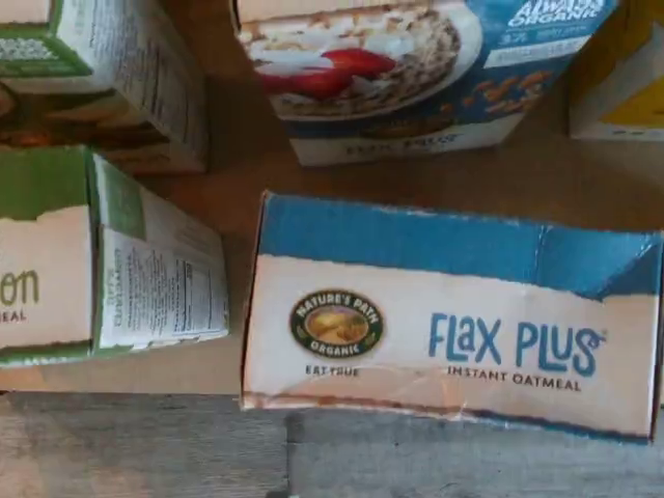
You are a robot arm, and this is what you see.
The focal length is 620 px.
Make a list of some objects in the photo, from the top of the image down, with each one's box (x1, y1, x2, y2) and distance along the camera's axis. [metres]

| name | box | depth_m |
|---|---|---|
| blue oatmeal box | [236, 0, 618, 165] | 0.241 |
| green oatmeal box | [0, 0, 209, 173] | 0.247 |
| yellow box | [571, 0, 664, 141] | 0.317 |
| green oatmeal box | [0, 146, 227, 366] | 0.192 |
| blue oatmeal box | [242, 195, 664, 442] | 0.193 |

